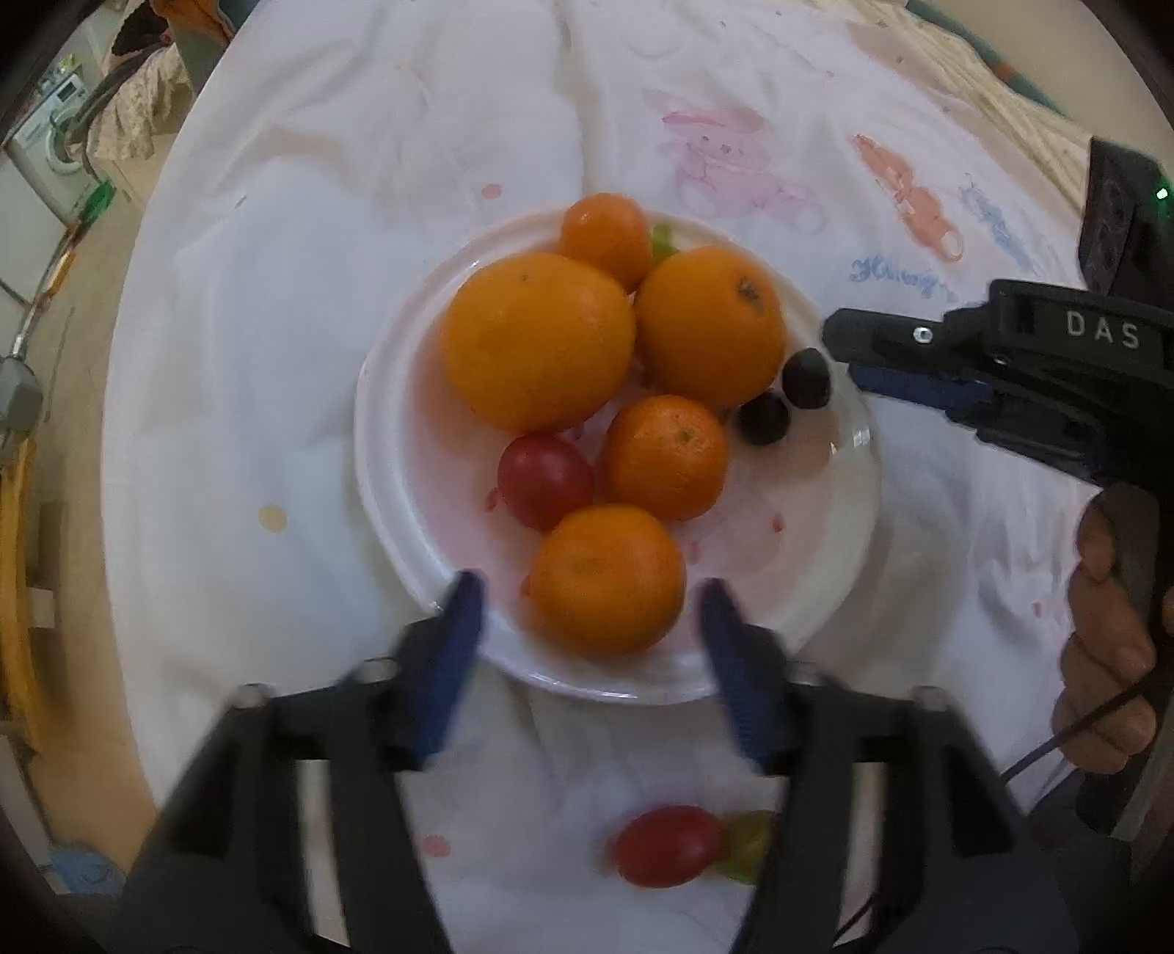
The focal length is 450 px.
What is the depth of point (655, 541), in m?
0.126
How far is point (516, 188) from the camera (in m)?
0.189
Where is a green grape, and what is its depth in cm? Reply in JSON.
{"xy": [749, 845], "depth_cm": 11.2}
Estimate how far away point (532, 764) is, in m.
0.128
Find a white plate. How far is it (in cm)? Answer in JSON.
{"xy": [412, 507], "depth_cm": 13.4}
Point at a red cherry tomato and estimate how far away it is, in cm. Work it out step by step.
Location: (545, 481)
Opposite edges: (508, 510), (577, 448)
Size in the image = √((577 - 508)² + (510 - 448)²) = 93 px
Real size ≈ 3.0 cm
Distance from the camera = focal length × real size / size in the image = 450 × 3.0 / 93 = 14.5 cm
